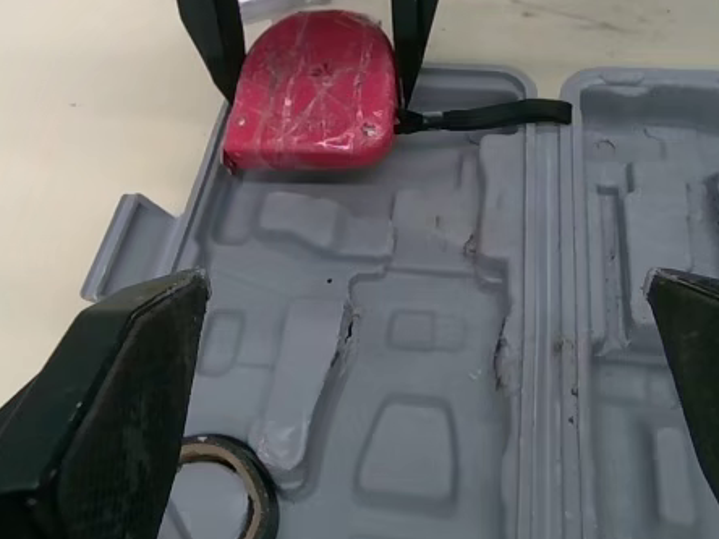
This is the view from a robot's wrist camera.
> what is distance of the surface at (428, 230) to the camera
22.4 cm
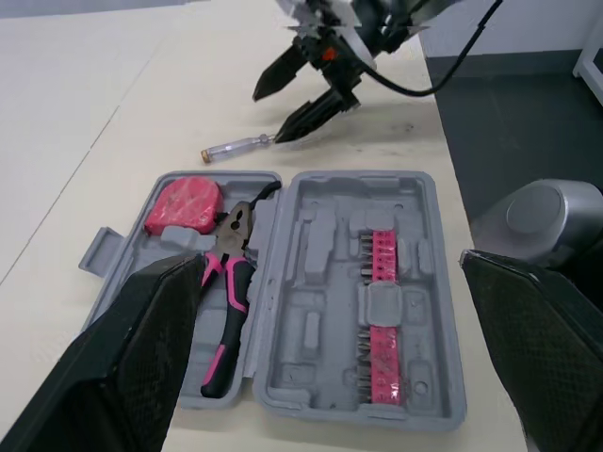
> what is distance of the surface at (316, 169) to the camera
34.4 cm
